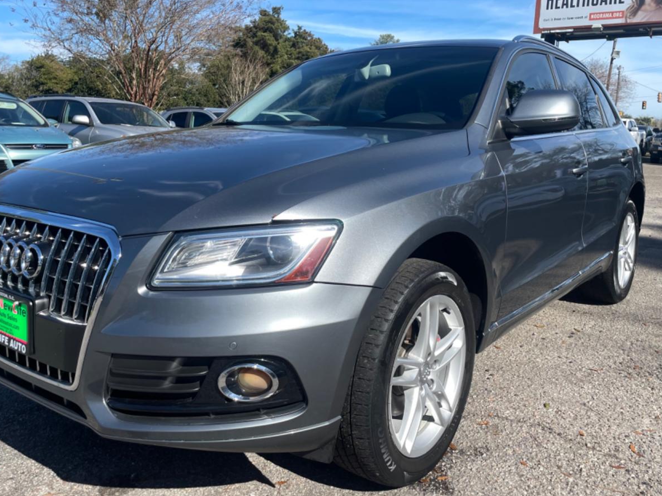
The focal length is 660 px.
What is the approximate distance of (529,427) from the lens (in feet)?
9.58

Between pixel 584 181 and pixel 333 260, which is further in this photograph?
pixel 584 181

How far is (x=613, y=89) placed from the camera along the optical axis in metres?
70.2

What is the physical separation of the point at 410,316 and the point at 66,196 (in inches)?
48.6

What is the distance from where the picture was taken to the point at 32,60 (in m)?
40.4

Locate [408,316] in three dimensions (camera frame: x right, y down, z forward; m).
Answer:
(0.26, 0.23, 2.21)

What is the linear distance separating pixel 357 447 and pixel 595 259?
268 centimetres

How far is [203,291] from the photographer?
6.21 ft

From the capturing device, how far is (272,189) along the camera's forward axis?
6.78ft

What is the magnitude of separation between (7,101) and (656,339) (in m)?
9.54

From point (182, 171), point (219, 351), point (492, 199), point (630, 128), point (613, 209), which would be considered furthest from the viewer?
point (630, 128)

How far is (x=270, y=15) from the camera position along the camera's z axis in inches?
1759

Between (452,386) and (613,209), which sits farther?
(613,209)

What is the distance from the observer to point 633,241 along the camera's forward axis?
524 cm

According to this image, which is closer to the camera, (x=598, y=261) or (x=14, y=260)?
(x=14, y=260)

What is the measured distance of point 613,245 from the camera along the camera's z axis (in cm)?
456

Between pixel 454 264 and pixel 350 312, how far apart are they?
842 mm

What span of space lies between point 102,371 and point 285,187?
0.79 metres

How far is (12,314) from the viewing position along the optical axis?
2192mm

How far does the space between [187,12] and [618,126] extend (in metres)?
16.6

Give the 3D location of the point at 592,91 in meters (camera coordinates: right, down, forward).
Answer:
(1.84, -1.10, 4.64)

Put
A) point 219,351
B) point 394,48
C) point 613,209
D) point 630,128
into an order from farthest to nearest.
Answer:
1. point 630,128
2. point 613,209
3. point 394,48
4. point 219,351

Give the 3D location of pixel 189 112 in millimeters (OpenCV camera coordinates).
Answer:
(-3287, -3170, 15172)
